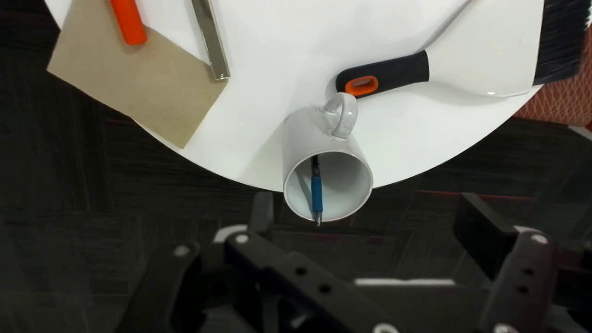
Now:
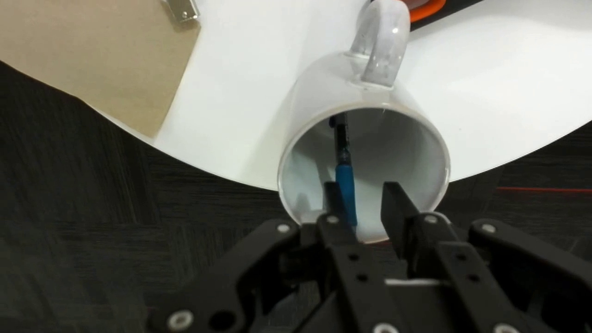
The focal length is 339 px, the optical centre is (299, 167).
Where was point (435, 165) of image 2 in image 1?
[366, 180]
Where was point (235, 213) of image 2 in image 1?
[191, 204]
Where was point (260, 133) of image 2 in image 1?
[256, 149]
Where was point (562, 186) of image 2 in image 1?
[466, 191]
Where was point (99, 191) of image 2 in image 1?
[53, 178]
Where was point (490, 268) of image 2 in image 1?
on the gripper
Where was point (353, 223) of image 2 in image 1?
[320, 209]
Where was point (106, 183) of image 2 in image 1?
[62, 171]
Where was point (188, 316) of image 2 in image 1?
on the gripper
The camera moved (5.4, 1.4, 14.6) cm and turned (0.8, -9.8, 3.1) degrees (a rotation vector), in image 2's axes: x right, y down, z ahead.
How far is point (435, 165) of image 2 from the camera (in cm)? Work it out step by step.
Match in image 1: (366, 180)
Lens distortion: small
Without the rotation = (366, 180) rotated by (-0.8, 9.8, -3.1) degrees = (430, 180)
Parallax in y = 180 - 165 = 15 px
Pixels from centre = 180 - 167 = 13 px
Depth = (focal length * move down - pixels from centre * move ahead) / parallax = (339 * 1.4 - 13 * 14.6) / 15 = (474.6 - 189.8) / 15 = 284.8 / 15 = 19.0 cm
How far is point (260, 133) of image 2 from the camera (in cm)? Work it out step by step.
Match in image 1: (256, 149)
Lens distortion: small
Without the rotation = (256, 149) rotated by (-0.8, 9.8, -3.1) degrees = (313, 155)
Parallax in x = 313 - 260 = 53 px
Pixels from centre = 313 - 299 = 14 px
Depth = (focal length * move right - pixels from centre * move ahead) / parallax = (339 * 5.4 - 14 * 14.6) / 53 = (1830.6 - 204.4) / 53 = 1626.2 / 53 = 30.7 cm
